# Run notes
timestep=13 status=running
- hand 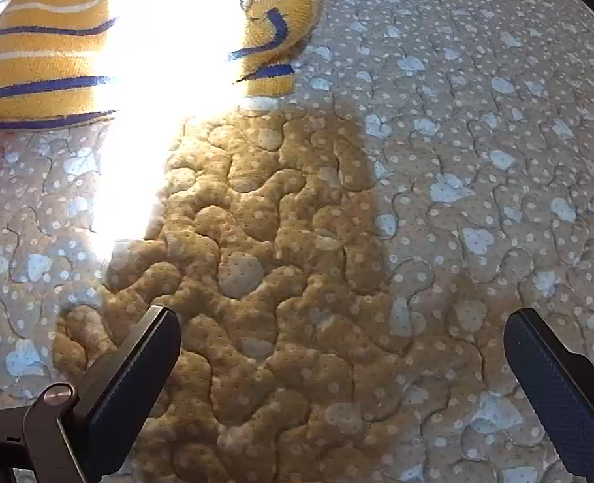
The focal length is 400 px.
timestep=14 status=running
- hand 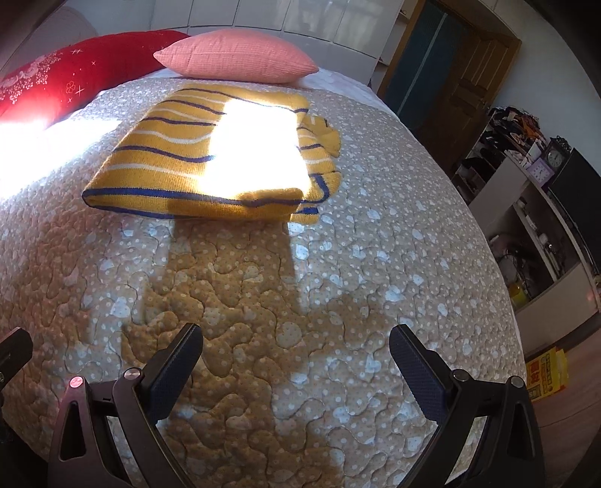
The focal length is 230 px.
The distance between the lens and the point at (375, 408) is 4.8 inches.
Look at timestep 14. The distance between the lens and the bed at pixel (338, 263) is 7.3 inches.
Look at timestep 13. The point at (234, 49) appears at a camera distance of 5.8 inches.
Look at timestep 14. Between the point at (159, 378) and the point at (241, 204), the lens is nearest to the point at (159, 378).
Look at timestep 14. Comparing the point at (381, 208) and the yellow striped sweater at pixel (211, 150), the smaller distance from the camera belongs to the yellow striped sweater at pixel (211, 150).
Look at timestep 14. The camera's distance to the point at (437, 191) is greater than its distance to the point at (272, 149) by 6.5 inches.
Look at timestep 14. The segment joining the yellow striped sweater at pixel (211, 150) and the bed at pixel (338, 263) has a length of 5.4 inches.
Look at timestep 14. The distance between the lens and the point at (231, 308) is 5.5 inches.
